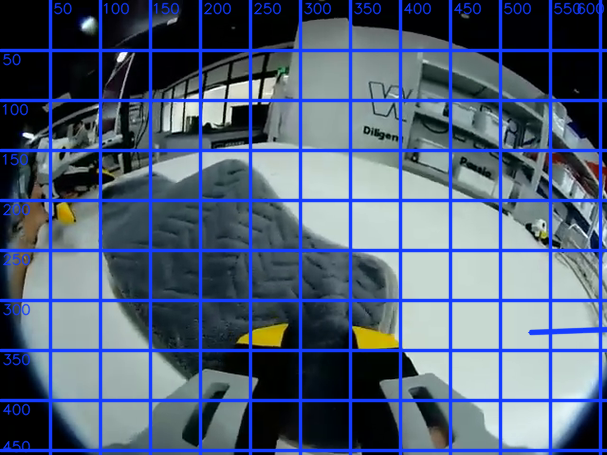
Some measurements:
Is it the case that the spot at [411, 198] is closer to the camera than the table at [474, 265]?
No
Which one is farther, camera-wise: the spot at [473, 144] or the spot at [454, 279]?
The spot at [473, 144]
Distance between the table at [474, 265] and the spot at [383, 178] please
16.0 inches
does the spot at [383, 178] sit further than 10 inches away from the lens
Yes
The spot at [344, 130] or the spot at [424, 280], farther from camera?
The spot at [344, 130]
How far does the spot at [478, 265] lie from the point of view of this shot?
8.8 inches
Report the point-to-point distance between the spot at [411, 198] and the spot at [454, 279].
11.2 inches
